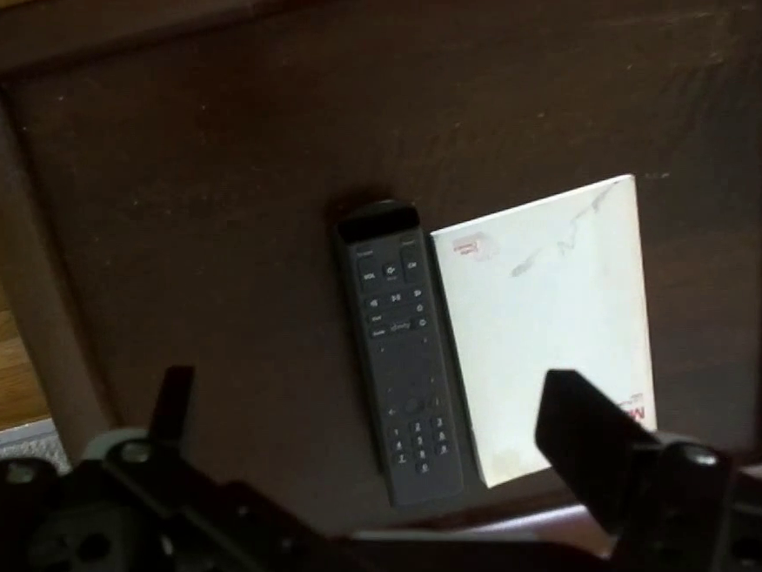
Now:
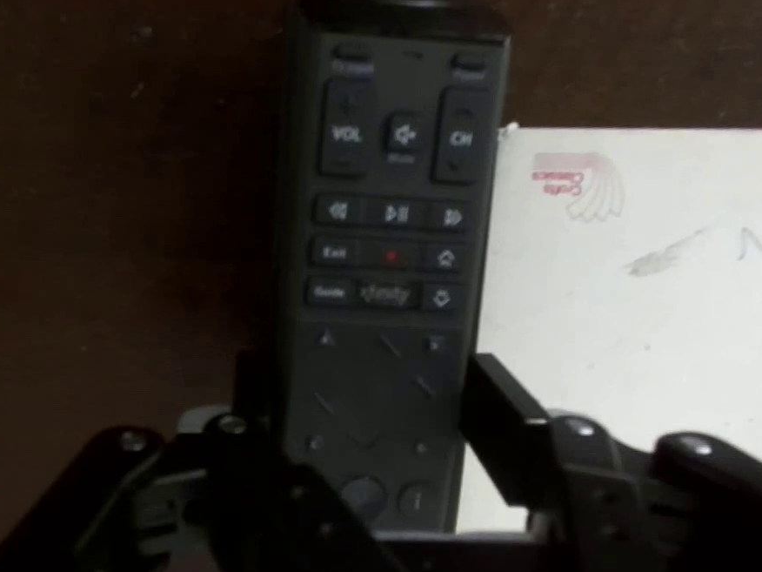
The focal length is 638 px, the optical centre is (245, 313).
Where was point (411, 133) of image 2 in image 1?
[393, 269]
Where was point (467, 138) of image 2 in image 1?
[414, 264]
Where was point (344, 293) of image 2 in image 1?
[384, 331]
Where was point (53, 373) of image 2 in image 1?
[263, 387]
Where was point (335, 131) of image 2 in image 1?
[365, 276]
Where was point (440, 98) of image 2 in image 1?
[400, 253]
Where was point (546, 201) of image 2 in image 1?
[463, 258]
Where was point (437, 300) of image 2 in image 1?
[421, 323]
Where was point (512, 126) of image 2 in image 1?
[438, 231]
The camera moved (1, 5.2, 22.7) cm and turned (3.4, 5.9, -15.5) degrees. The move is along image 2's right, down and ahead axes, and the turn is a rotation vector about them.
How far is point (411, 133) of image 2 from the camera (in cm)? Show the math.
Match in image 1: (393, 269)
Lens distortion: small
With the camera's turn undone = (393, 269) rotated by (-3.4, -5.9, 15.5) degrees = (327, 339)
Parallax in y = 339 - 133 = 206 px
Pixels from centre = 339 - 313 = 26 px
Depth = (focal length * move down - pixels from centre * move ahead) / parallax = (638 * 5.2 - 26 * 22.7) / 206 = (3317.6 - 590.2) / 206 = 2727.4 / 206 = 13.2 cm
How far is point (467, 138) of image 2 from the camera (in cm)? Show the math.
Match in image 1: (414, 264)
Lens distortion: small
With the camera's turn undone = (414, 264) rotated by (-3.4, -5.9, 15.5) degrees = (348, 339)
Parallax in y = 339 - 138 = 201 px
Pixels from centre = 339 - 313 = 26 px
Depth = (focal length * move down - pixels from centre * move ahead) / parallax = (638 * 5.2 - 26 * 22.7) / 201 = (3317.6 - 590.2) / 201 = 2727.4 / 201 = 13.6 cm
